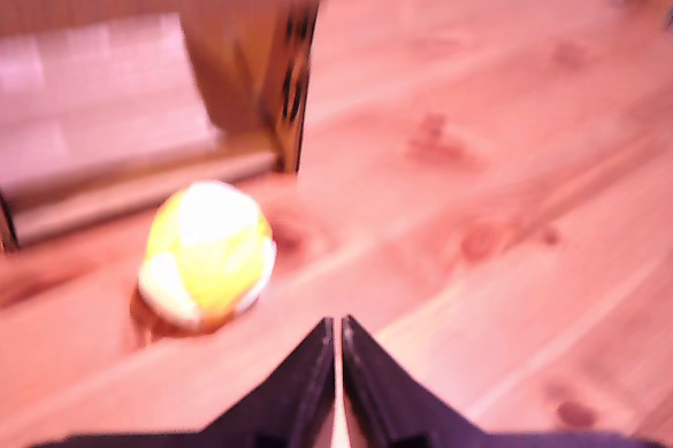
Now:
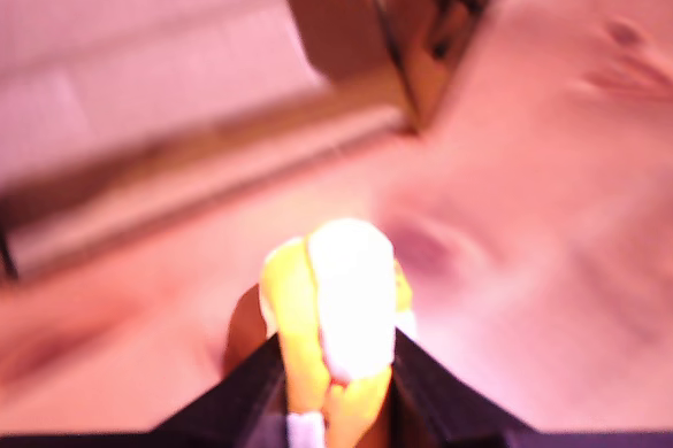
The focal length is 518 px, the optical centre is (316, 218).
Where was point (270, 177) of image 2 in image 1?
hidden
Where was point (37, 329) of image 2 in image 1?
[25, 278]
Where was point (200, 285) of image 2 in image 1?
[135, 256]
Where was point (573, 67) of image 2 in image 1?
[399, 138]
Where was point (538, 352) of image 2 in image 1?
[354, 296]
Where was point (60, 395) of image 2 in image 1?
[37, 314]
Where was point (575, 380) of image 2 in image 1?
[376, 312]
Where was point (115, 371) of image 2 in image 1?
[74, 302]
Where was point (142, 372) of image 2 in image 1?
[91, 303]
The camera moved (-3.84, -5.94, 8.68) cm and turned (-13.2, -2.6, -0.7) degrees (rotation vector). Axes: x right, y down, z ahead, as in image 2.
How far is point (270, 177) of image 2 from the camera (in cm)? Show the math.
In image 1: hidden, so can't triangulate
Depth by eye ≈ 17.5 cm
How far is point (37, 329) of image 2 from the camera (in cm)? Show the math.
In image 1: (25, 278)
Lens distortion: small
Without the rotation = (25, 278) rotated by (13.2, 2.6, 0.7) degrees = (55, 155)
Parallax in y = 155 − 329 = -174 px
Pixels from centre = 155 − 218 = -63 px
Depth = (focal length × move down − pixels from centre × move ahead) / parallax = (518 × (-5.94) − (-63) × 8.68) / (-174) = (-3076.92 − (-546.84)) / (-174) = -2530.08 / (-174) = 14.5 cm
